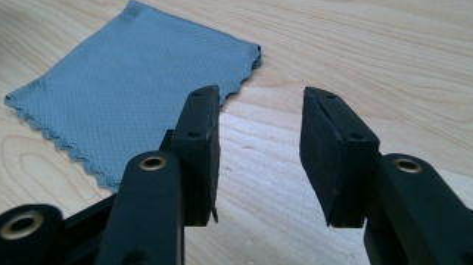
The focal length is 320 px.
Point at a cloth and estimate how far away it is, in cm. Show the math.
Pixel: (137, 87)
Edges: (57, 146), (204, 27)
Apparent size = √((204 − 57)² + (146 − 27)²) = 189 px
Actual size ≈ 12.5 cm
Distance from the camera = focal length × actual size ÷ apparent size = 320 × 12.5 ÷ 189 = 21.2 cm
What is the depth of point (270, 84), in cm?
20.0
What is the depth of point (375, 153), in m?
0.069
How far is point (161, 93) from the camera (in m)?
0.202
